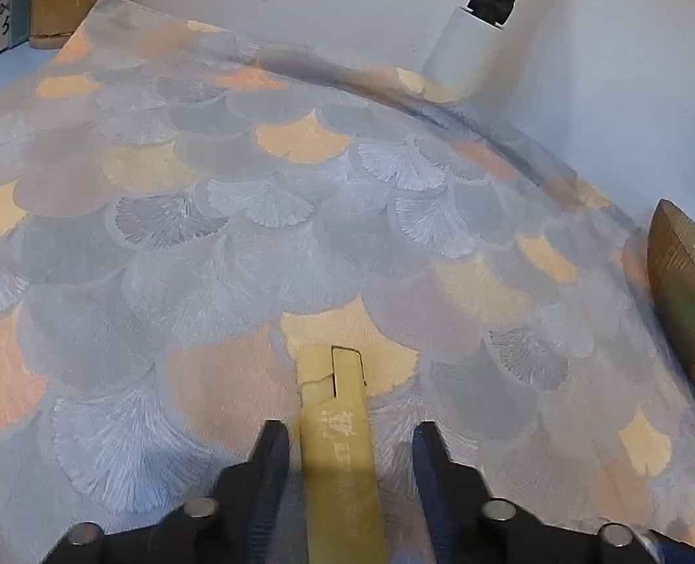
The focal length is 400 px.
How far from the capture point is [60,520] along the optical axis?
0.260 feet

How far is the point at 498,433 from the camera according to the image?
153 mm

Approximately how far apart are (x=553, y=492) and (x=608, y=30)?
0.40 meters

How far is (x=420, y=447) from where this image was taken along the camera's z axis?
107 mm

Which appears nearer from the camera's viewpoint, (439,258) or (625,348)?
(439,258)

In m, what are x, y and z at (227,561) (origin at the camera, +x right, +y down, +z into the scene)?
(-0.022, 0.050, 0.058)

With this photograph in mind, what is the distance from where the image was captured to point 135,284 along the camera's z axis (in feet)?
0.46

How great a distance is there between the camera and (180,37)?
27.7 centimetres

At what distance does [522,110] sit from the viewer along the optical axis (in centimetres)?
36.1

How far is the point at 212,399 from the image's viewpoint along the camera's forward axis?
123 mm

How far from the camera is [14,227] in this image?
0.442 ft

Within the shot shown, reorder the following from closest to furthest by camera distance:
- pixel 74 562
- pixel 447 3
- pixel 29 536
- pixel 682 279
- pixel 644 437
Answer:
pixel 74 562 → pixel 29 536 → pixel 644 437 → pixel 682 279 → pixel 447 3

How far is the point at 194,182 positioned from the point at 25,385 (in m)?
0.12

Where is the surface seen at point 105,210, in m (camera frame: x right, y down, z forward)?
(-0.110, -0.036, 0.159)

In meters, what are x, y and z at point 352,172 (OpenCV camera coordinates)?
(0.003, -0.063, 0.228)

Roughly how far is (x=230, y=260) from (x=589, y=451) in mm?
194

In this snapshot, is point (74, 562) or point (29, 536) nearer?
point (74, 562)

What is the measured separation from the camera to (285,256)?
0.579 ft

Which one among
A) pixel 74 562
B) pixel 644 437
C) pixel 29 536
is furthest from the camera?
pixel 644 437

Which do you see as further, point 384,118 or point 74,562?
point 384,118

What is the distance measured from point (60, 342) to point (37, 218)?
71 mm

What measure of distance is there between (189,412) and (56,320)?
2.45 inches

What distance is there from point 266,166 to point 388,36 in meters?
0.23
